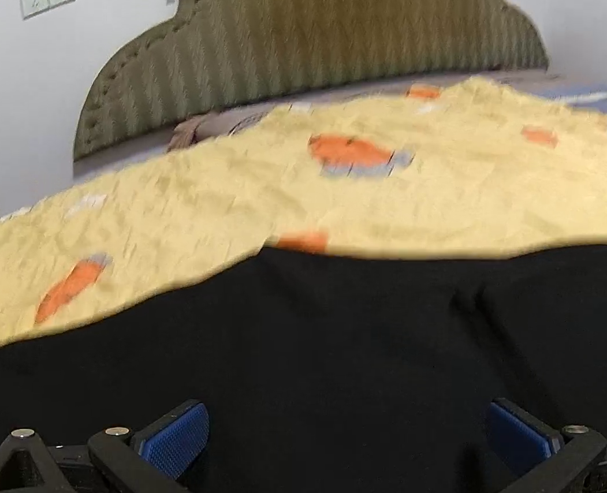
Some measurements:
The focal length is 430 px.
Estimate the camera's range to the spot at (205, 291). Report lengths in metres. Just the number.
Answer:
0.258
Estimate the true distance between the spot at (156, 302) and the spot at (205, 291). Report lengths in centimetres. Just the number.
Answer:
3.2
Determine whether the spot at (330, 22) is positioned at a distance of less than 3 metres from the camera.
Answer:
Yes.
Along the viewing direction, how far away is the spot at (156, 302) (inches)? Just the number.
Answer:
10.1
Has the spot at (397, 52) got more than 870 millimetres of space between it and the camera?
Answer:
Yes.
